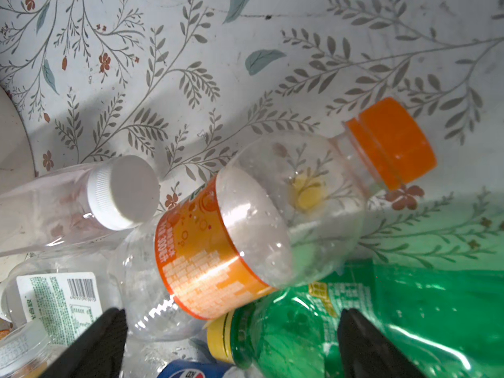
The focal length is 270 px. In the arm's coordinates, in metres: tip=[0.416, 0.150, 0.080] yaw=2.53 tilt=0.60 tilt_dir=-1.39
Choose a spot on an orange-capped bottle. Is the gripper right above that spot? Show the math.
Orange-capped bottle: pixel (237, 224)
Spot straight below the gripper: (256, 298)
Gap right in the image ≈ -0.005 m
Gap up in the image ≈ 0.030 m
Image right, in the arm's axes = (cos(yaw), sin(yaw)) = (cos(2.53), sin(2.53)) = (-0.819, 0.574)
Image up, in the arm's axes = (-sin(yaw), cos(yaw)) = (-0.574, -0.819)
Move = gap right * image right + gap up * image up = -0.005 * (-0.819, 0.574) + 0.030 * (-0.574, -0.819) = (-0.013, -0.027) m
Target = tip + move = (0.416, 0.150) + (-0.013, -0.027) = (0.403, 0.123) m
Length of the move = sqrt((-0.013)^2 + (-0.027)^2) = 0.030 m
Lined up (within 0.02 m)? 0.030 >= 0.02, so no
